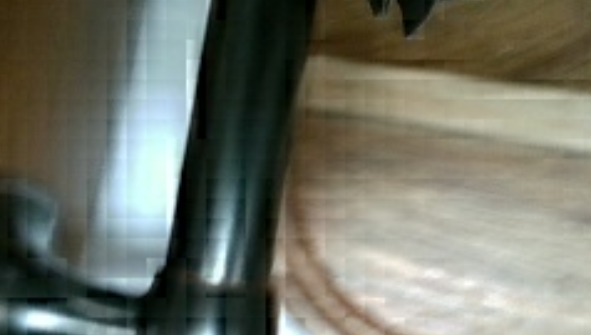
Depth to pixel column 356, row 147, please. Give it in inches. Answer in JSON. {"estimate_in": 8.4}
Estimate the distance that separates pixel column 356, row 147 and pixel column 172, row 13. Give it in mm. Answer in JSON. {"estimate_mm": 74}
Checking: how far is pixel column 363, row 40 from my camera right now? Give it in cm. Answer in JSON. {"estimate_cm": 21.6}
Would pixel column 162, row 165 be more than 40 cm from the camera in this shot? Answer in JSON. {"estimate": false}
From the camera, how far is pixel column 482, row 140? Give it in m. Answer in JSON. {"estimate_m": 0.210}
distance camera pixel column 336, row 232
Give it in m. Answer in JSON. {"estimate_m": 0.212}
